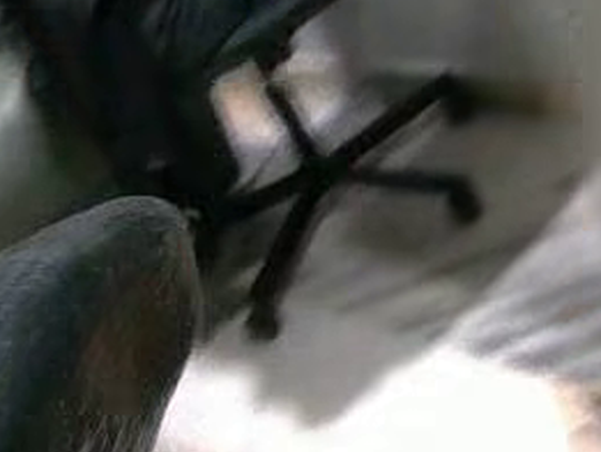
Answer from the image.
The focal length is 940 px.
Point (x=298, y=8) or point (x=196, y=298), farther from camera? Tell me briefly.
Point (x=298, y=8) is the farther one.
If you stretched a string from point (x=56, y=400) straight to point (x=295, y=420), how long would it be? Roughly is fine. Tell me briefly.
Looks like 1.21 m.
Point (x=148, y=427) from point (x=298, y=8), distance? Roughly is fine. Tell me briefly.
My estimate is 1.12 m.
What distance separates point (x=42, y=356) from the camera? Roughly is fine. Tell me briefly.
Roughly 0.07 m from the viewpoint.
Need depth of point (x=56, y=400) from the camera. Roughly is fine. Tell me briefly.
Point (x=56, y=400) sits about 0.07 m away.
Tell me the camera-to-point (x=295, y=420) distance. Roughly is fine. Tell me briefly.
Point (x=295, y=420) sits about 1.26 m away.
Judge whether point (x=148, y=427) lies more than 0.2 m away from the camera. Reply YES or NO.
NO
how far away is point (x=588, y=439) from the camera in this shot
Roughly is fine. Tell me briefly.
I'd say 1.00 m.
